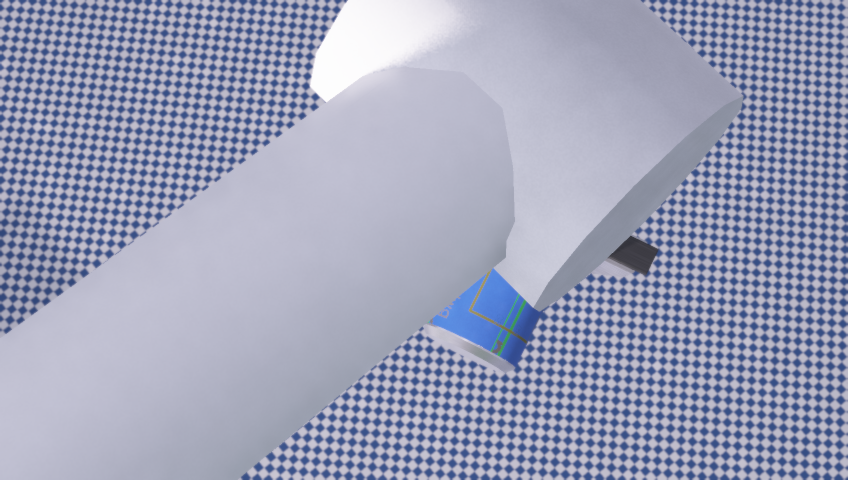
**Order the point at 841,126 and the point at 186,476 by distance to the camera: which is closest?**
The point at 186,476.

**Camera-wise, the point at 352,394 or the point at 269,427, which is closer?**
The point at 269,427.

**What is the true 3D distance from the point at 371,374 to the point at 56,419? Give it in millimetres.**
Approx. 1473 mm.

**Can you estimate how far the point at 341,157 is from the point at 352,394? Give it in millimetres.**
Approx. 1429 mm.

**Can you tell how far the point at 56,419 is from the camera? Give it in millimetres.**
Approx. 428 mm.

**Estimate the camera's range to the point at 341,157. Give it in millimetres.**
Approx. 477 mm.

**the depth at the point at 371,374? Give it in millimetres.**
Approx. 1896 mm.

